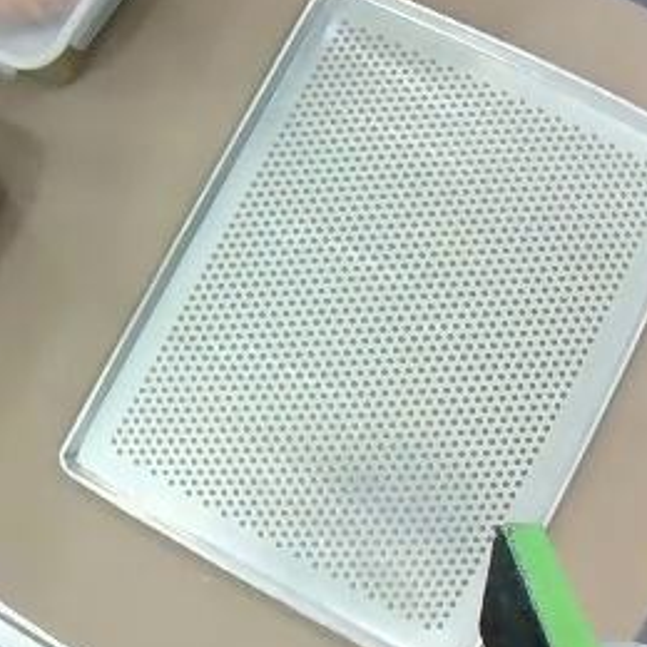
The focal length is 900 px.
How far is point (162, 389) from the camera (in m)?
0.611
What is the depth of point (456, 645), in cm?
54.4
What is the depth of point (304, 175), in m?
0.620
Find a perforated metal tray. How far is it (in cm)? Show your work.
Location: (367, 364)
Edges: (250, 581), (537, 60)
Size in the image = sqrt((537 - 250)^2 + (581 - 60)^2) = 595 px
Actual size ≈ 41.0 cm
Distance from the camera = focal length * actual size / size in the image = 900 * 41.0 / 595 = 62.0 cm
